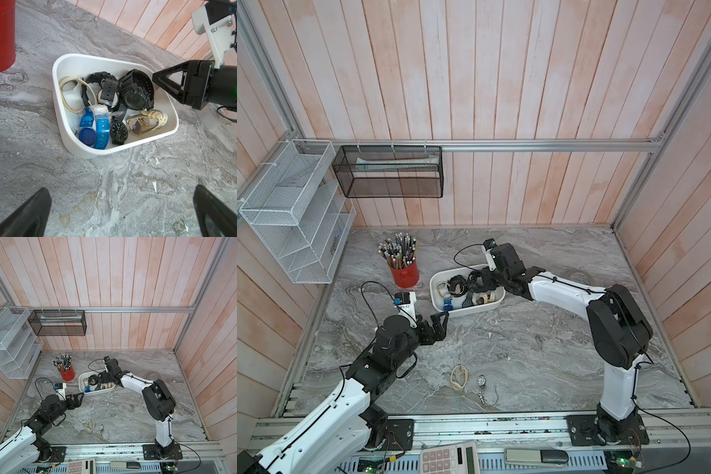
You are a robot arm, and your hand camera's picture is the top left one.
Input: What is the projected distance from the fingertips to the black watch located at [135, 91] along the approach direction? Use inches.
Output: The gripper's remaining advance to be level with the black watch located at [135, 91] is 7.6 inches.
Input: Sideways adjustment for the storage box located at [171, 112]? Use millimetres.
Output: The arm's lateral step to align the jaws with the storage box located at [171, 112] is 109 millimetres to the right.
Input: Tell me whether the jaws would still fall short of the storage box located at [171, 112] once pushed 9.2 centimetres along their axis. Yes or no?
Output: Yes
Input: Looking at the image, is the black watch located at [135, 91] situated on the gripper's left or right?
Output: Relative to the gripper, the black watch located at [135, 91] is on the right.
